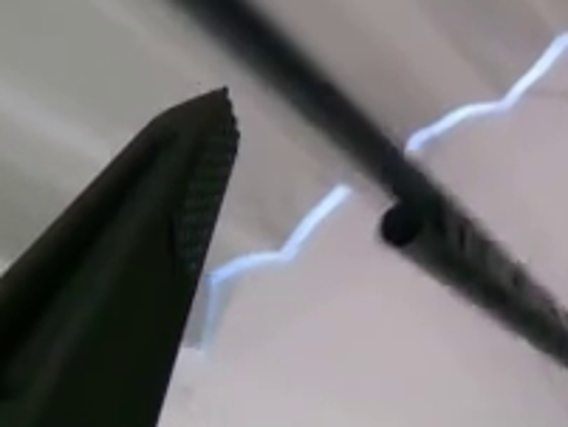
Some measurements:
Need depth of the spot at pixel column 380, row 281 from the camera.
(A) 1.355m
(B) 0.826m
A

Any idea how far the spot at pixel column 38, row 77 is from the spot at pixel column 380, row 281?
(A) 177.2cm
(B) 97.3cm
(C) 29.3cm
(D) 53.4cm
D

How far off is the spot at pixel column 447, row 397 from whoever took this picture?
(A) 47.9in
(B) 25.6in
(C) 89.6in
A

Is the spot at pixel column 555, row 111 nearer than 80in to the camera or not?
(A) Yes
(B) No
A

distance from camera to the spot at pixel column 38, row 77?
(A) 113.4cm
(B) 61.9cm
A

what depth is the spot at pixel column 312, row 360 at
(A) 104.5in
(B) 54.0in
B

